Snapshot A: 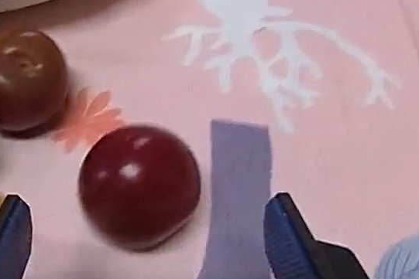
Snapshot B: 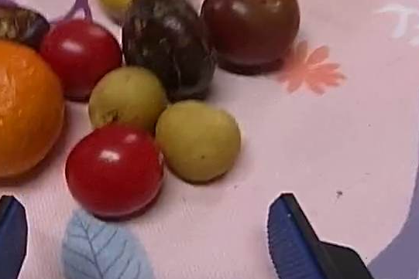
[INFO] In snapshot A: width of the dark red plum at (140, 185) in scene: 3.9 centimetres
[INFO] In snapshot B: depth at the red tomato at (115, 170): 14.0 centimetres
